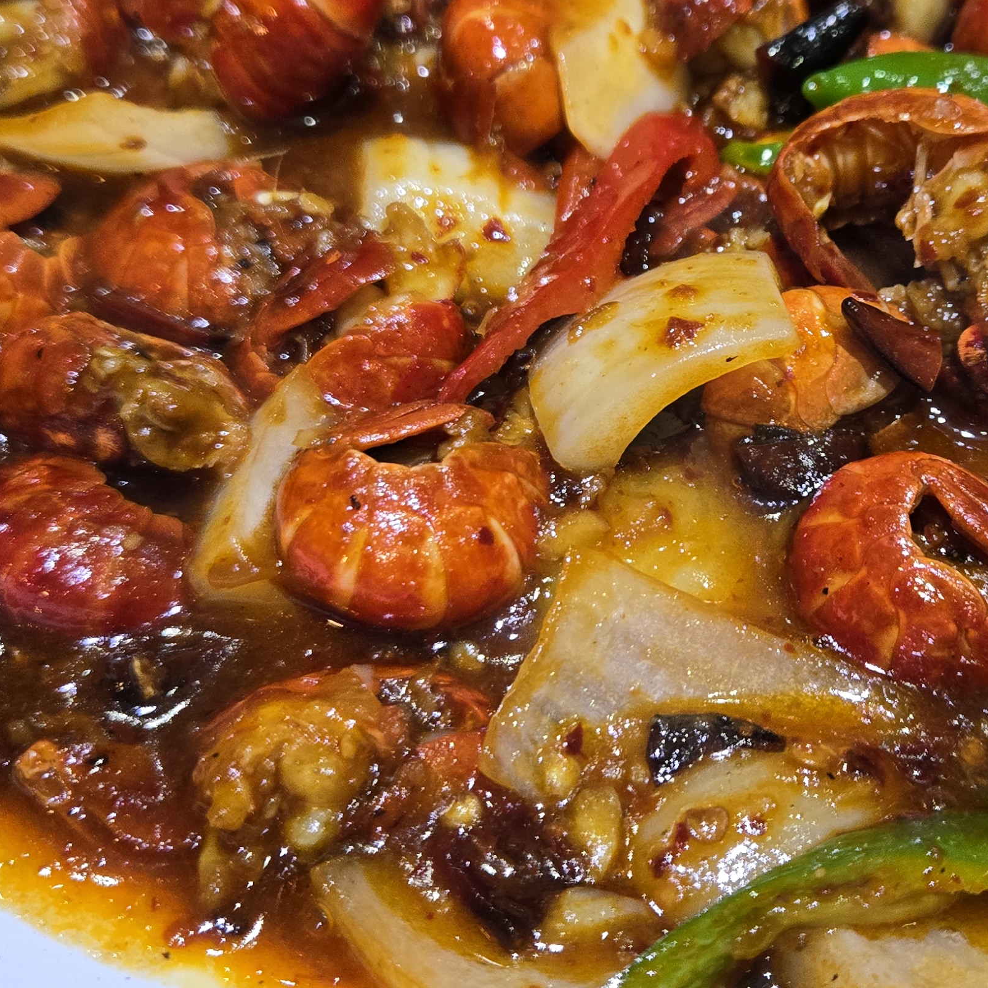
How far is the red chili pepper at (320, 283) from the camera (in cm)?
26.2
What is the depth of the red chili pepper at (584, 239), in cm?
26.6
